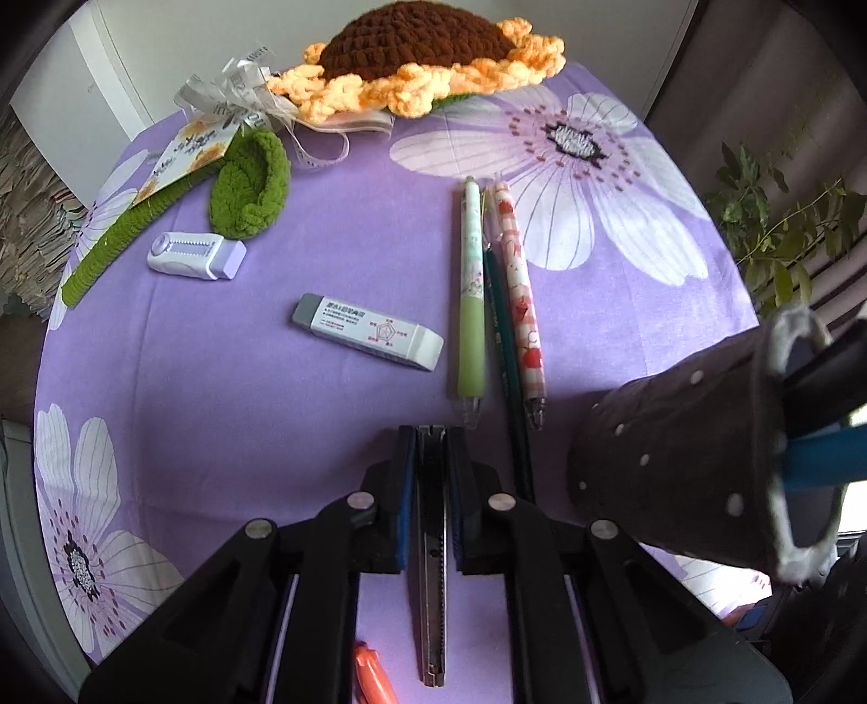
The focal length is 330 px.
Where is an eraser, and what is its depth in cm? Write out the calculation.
Position in the image: (369, 333)
Edges: (361, 350), (373, 312)
Size in pixels = √((373 − 361)² + (350 − 312)²) = 40 px
Physical size ≈ 1.6 cm
Depth = focal length × physical size ÷ size in pixels = 330 × 1.6 ÷ 40 = 13.2 cm
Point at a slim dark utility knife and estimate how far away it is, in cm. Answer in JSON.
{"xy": [432, 547], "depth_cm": 11.2}
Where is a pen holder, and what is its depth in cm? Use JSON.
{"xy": [678, 471], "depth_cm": 6.0}
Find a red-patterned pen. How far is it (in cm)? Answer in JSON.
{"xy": [521, 293], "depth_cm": 14.1}
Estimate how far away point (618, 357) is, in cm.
14.3
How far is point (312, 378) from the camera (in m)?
0.14
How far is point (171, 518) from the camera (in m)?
0.11
